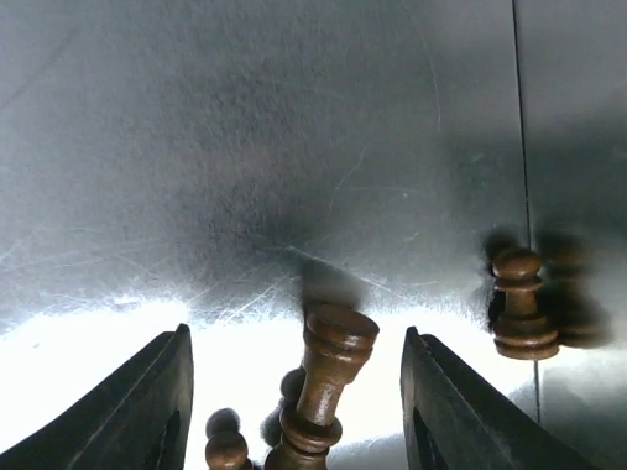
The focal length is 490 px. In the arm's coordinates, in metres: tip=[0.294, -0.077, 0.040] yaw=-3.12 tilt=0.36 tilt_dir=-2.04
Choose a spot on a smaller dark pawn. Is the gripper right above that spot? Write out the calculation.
Smaller dark pawn: pixel (228, 452)
Where the gripper would land: (279, 303)
Gap right in the picture: about -0.014 m
Gap up in the picture: about -0.035 m
Picture right, in the arm's axes = (cos(yaw), sin(yaw)) = (cos(-3.12), sin(-3.12)) = (-1.000, -0.022)
Picture up, in the arm's axes = (-sin(yaw), cos(yaw)) = (0.022, -1.000)
Move = gap right * picture right + gap up * picture up = -0.014 * (-1.000, -0.022) + (-0.035) * (0.022, -1.000) = (0.013, 0.035) m
New position = tip + move = (0.294, -0.077) + (0.013, 0.035) = (0.307, -0.042) m
Distance to move = sqrt(0.013^2 + 0.035^2) = 0.037 m
Lined up (within 0.02 m)? 0.037 >= 0.02, so no
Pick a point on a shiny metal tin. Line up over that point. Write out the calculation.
Shiny metal tin: pixel (208, 77)
Where the gripper would land: (279, 303)
Gap right in the picture: about -0.017 m
Gap up in the picture: about 0.056 m
Picture right, in the arm's axes = (cos(yaw), sin(yaw)) = (cos(-3.12), sin(-3.12)) = (-1.000, -0.022)
Picture up, in the arm's axes = (-sin(yaw), cos(yaw)) = (0.022, -1.000)
Move = gap right * picture right + gap up * picture up = -0.017 * (-1.000, -0.022) + 0.056 * (0.022, -1.000) = (0.018, -0.056) m
New position = tip + move = (0.294, -0.077) + (0.018, -0.056) = (0.312, -0.133) m
Distance to move = sqrt(0.018^2 + (-0.056)^2) = 0.059 m
Lined up before moving (within 0.02 m)? 0.059 >= 0.02, so no
